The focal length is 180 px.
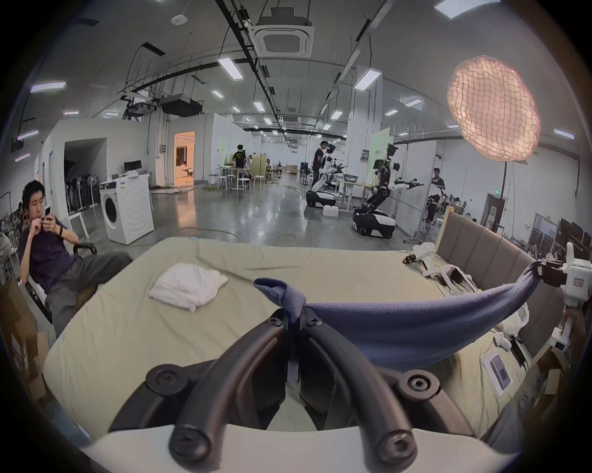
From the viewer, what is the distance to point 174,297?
493 millimetres

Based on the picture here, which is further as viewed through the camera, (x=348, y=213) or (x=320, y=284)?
(x=348, y=213)

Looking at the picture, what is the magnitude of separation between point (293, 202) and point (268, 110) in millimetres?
4918

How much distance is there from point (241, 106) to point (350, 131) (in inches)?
178.16

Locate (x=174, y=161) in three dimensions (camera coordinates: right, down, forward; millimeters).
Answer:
(-4864, -3006, 5448)

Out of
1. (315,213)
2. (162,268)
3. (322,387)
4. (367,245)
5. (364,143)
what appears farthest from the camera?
(364,143)

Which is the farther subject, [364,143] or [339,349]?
[364,143]

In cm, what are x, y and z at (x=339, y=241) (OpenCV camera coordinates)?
(60.3, 6.3, 237.4)

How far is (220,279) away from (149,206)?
2166 mm

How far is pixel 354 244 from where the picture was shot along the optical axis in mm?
2331

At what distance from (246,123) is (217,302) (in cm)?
765.1

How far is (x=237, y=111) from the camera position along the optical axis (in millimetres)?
5772

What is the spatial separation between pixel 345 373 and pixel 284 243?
2125 millimetres

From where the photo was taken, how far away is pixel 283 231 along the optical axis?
2.541m

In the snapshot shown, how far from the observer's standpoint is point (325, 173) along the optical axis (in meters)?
3.781

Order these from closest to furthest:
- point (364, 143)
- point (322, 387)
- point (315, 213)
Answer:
point (322, 387) < point (315, 213) < point (364, 143)

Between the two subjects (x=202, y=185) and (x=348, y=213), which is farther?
(x=202, y=185)

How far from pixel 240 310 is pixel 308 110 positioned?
8030mm

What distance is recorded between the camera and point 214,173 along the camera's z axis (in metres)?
5.946

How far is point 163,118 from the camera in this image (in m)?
4.359

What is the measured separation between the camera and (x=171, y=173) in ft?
18.169

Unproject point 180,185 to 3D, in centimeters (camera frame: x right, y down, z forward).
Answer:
(-443.4, -197.1, 554.4)

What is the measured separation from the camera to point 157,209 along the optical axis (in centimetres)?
309.0
